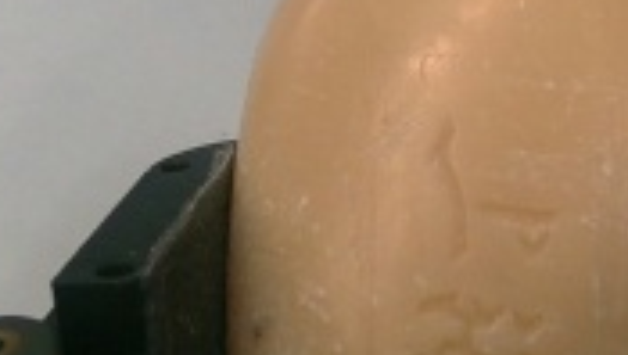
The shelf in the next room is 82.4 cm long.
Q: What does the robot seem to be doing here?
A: Gripping or approaching an object
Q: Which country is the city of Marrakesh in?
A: Marrakesh is in Morocco.
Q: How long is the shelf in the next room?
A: 82.4 cm
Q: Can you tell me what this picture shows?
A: A close-up of a smooth, rounded tan object with worn markings pressed into its surface, next to a dark gripper finger against a plain grey background.
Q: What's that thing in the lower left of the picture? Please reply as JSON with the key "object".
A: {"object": "black gripper finger"}
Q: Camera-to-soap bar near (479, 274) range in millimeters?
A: 77 mm.
